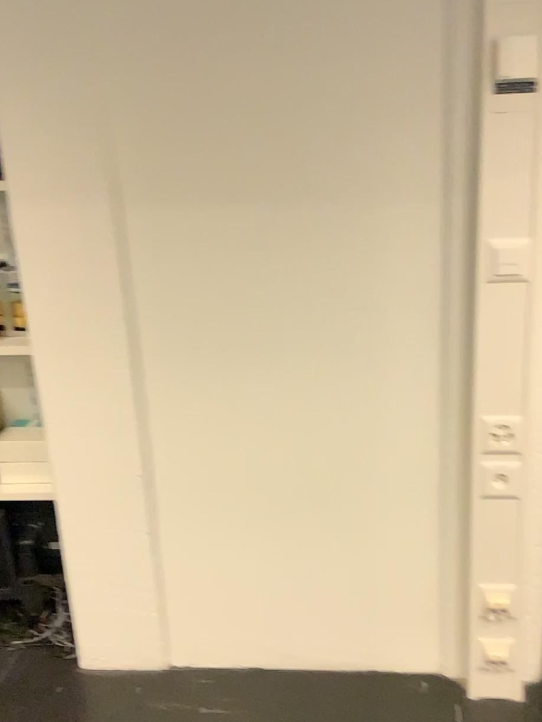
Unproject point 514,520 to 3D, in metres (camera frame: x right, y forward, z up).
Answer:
(0.57, 2.15, -0.37)

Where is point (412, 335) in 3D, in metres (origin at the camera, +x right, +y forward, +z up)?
(0.32, 2.09, 0.06)

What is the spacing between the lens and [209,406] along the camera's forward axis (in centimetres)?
222

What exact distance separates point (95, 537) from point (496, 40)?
148cm

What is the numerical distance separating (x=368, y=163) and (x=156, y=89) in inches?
18.6

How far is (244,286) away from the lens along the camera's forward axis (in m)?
2.12

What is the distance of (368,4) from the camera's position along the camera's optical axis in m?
1.90

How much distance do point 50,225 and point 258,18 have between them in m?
0.63

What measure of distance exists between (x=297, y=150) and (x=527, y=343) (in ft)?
2.09

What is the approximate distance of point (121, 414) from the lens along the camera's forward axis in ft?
7.34

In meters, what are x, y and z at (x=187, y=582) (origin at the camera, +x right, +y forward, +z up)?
(-0.21, 2.38, -0.57)

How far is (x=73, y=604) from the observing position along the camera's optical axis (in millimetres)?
2421

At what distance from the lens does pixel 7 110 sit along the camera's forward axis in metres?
2.06

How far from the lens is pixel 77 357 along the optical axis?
2.20 meters

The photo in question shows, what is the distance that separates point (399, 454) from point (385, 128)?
742 mm

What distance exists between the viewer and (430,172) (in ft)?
6.47

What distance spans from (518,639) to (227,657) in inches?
29.6

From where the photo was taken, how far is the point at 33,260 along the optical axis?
84.8 inches
